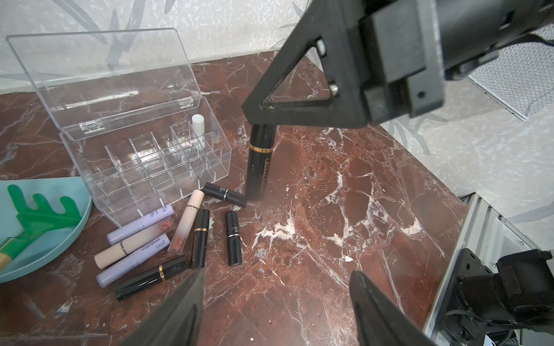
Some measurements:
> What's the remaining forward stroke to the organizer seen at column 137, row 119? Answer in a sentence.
Counting only the direction the gripper points, the organizer seen at column 137, row 119 is ahead of the jaw tips by 21.0 cm.
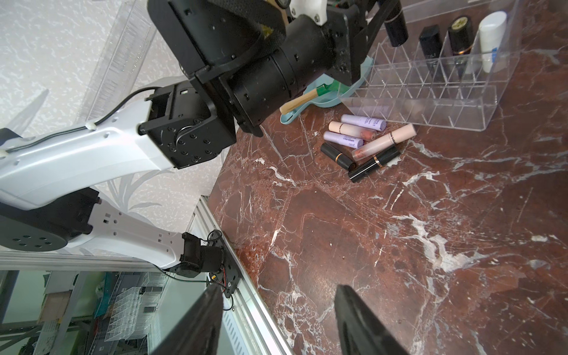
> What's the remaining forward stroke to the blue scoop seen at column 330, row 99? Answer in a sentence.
Counting only the direction the gripper points, the blue scoop seen at column 330, row 99 is ahead of the jaw tips by 39.3 cm.
